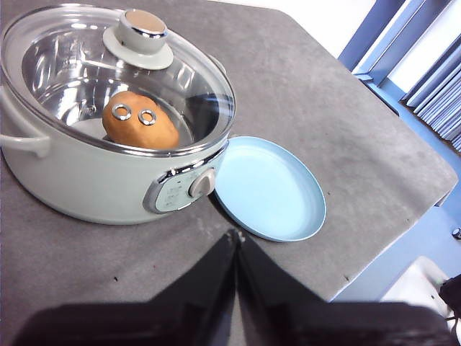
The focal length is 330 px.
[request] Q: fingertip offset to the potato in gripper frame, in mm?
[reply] 105 millimeters to the left, 0 millimeters up, 238 millimeters forward.
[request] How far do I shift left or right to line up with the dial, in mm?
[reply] 36 millimeters to the left.
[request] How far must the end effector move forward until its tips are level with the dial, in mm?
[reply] 217 millimeters.
